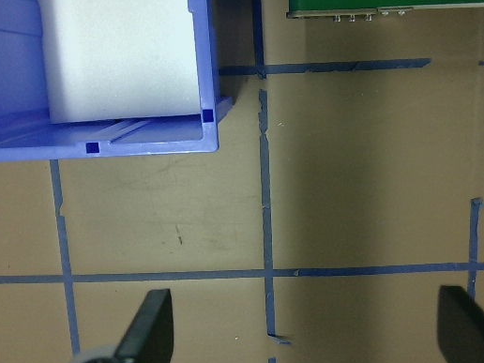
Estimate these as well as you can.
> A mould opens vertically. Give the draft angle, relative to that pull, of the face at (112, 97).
89 deg
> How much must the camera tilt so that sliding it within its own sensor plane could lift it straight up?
74 deg
